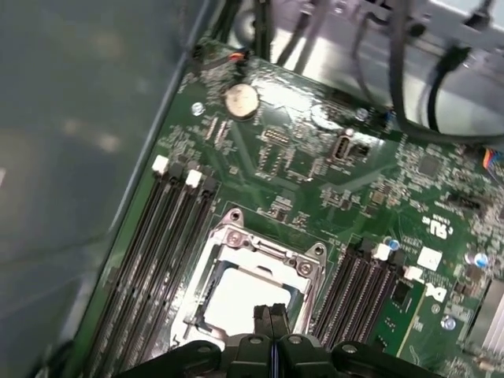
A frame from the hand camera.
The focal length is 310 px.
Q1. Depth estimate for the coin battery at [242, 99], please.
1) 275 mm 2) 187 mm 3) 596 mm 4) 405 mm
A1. 2) 187 mm

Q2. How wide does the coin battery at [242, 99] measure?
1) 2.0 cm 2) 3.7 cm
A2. 1) 2.0 cm

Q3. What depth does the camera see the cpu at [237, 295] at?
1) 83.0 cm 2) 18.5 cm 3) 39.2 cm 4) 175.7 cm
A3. 2) 18.5 cm

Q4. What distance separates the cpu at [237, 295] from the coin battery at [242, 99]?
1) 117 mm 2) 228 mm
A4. 1) 117 mm

